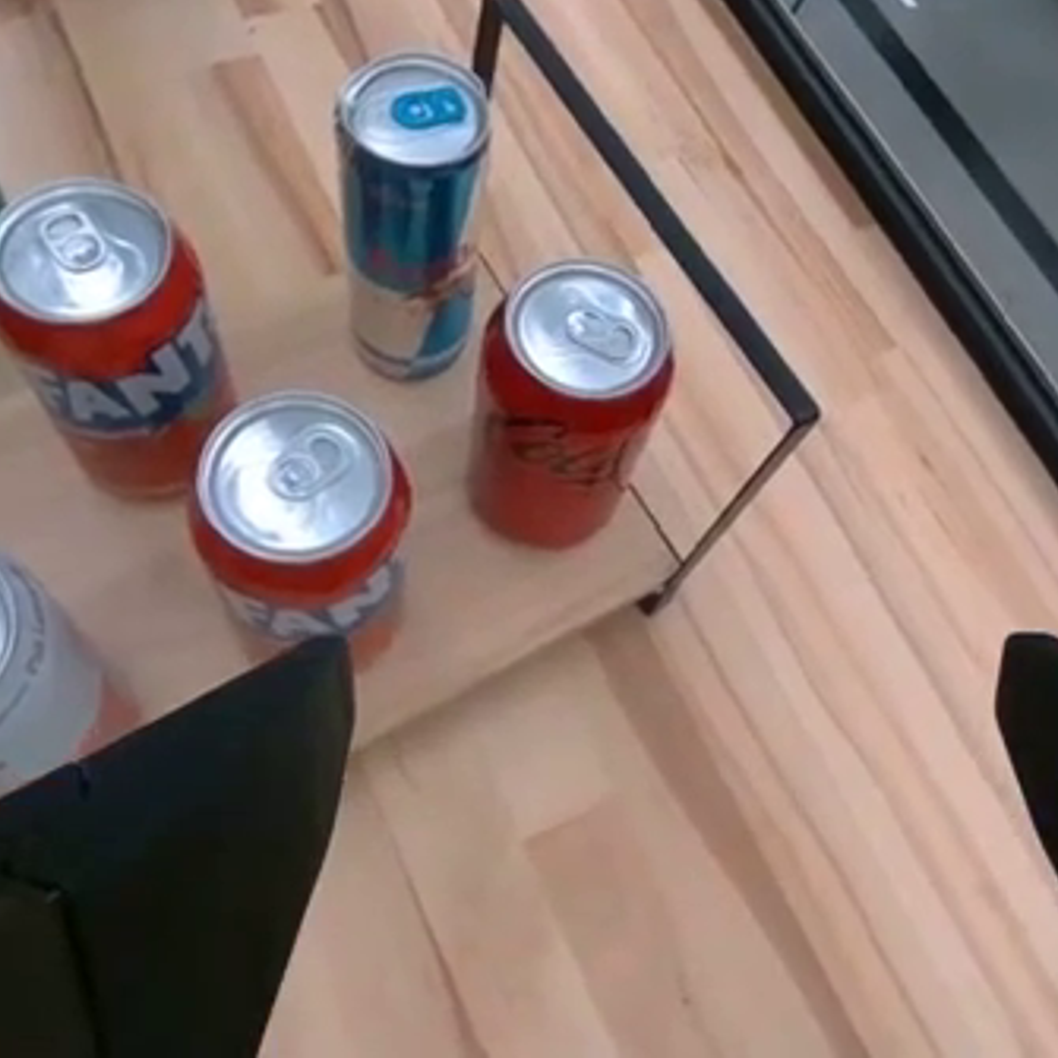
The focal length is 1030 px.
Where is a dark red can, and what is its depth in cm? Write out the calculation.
Location: (576, 342)
Edges: (478, 395), (654, 414)
Size in the image = √((654 − 478)² + (414 − 395)²) = 177 px
Actual size ≈ 6.2 cm
Distance from the camera = focal length × actual size / size in the image = 1030 × 6.2 / 177 = 36.1 cm
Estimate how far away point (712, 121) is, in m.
0.622
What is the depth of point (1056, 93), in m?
2.010
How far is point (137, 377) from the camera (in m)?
0.330
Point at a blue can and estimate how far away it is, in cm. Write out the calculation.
Location: (415, 96)
Edges: (345, 216), (472, 216)
Size in the image = 472 − 345 = 127 px
Actual size ≈ 4.6 cm
Distance from the camera = focal length × actual size / size in the image = 1030 × 4.6 / 127 = 37.3 cm
